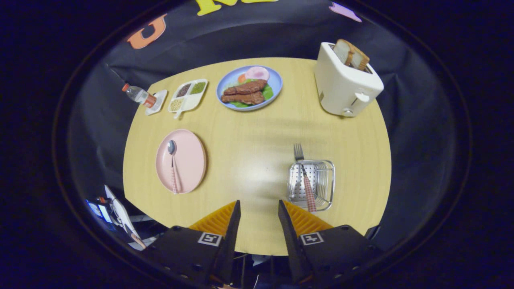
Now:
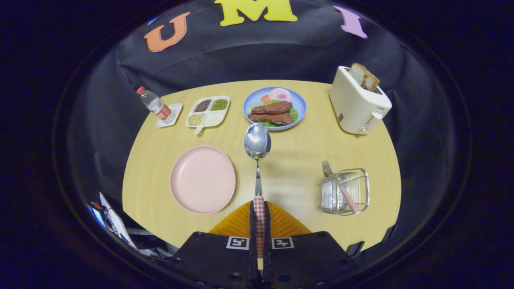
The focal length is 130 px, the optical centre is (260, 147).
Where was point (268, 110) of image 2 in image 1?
[238, 90]
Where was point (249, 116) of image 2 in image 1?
[221, 97]
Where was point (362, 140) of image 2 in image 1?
[346, 123]
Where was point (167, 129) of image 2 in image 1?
[154, 116]
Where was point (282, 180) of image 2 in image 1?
[249, 161]
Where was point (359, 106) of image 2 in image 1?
[339, 85]
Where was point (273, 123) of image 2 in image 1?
[244, 103]
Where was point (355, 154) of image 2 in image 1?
[336, 137]
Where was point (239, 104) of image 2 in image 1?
[215, 86]
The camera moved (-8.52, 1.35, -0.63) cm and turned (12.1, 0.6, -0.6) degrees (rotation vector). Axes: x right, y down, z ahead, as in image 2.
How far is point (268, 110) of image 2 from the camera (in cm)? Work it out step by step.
In image 1: (238, 90)
Lens distortion: too large to triangulate
Estimated depth ≈ 37.2 cm
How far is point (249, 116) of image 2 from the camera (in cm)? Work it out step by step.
In image 1: (221, 97)
Lens distortion: too large to triangulate
Estimated depth ≈ 38.7 cm
